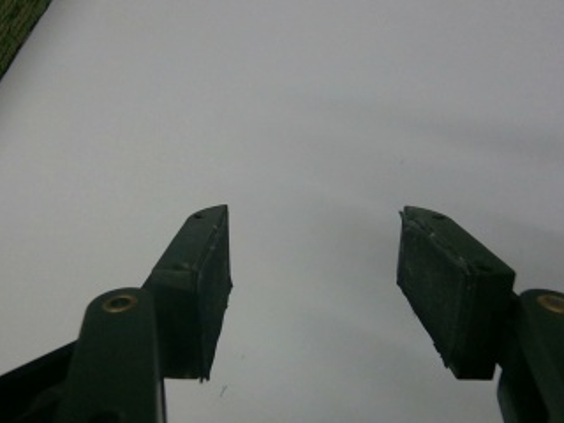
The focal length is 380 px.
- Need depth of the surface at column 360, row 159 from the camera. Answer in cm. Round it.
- about 20cm
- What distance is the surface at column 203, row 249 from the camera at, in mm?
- about 79mm
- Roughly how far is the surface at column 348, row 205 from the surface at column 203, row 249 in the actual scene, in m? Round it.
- about 0.12m
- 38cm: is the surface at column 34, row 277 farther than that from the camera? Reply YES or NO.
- NO
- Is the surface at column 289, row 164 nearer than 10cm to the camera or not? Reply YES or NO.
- NO
